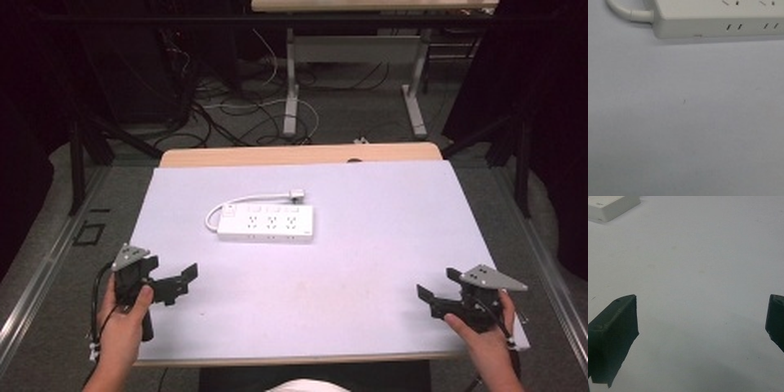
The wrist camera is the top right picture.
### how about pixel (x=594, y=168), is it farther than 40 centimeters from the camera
no

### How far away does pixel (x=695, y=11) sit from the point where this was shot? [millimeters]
Maybe 236 millimeters.

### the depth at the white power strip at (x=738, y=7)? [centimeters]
It's 25.5 centimeters away.

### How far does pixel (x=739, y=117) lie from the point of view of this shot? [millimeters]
Its depth is about 215 millimeters.

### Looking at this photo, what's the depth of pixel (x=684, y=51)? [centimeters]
23.9 centimeters.

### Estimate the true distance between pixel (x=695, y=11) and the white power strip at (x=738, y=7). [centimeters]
I'd say 4.7 centimeters.

